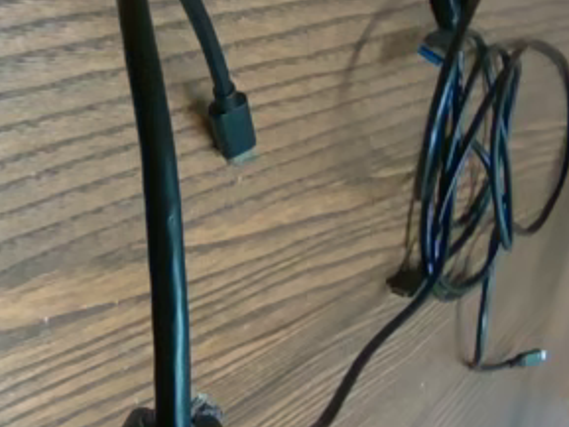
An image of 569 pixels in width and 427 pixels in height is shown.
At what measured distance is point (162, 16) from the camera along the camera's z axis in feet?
0.578

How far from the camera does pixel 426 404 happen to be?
0.413 metres

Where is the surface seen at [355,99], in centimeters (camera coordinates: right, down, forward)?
(2.8, -4.7, 27.4)

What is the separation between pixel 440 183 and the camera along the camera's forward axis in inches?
14.15

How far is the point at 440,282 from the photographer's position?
38.5 cm

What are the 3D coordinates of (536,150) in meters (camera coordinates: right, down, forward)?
(0.184, -0.047, 0.509)

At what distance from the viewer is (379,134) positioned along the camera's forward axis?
29.6 cm

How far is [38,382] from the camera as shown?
0.530 feet

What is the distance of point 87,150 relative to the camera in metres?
0.163

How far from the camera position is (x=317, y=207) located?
264 mm

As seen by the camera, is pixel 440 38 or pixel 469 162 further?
pixel 469 162

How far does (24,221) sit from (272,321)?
4.89 inches

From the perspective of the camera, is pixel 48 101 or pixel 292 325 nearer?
pixel 48 101

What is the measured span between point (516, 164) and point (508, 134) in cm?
3.5

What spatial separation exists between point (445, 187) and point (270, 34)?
0.578ft

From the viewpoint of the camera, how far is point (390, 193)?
317mm

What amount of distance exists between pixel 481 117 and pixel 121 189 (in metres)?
0.273

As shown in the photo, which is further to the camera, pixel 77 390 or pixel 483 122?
pixel 483 122

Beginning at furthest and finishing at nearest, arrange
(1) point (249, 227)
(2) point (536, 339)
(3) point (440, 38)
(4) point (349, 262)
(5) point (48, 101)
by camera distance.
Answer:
(2) point (536, 339), (3) point (440, 38), (4) point (349, 262), (1) point (249, 227), (5) point (48, 101)

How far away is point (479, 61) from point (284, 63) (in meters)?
0.188

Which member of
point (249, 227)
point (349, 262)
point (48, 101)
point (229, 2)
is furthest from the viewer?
point (349, 262)

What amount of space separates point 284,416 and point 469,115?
0.671 feet

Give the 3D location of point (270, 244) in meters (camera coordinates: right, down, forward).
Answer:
(-0.006, 0.012, 0.241)
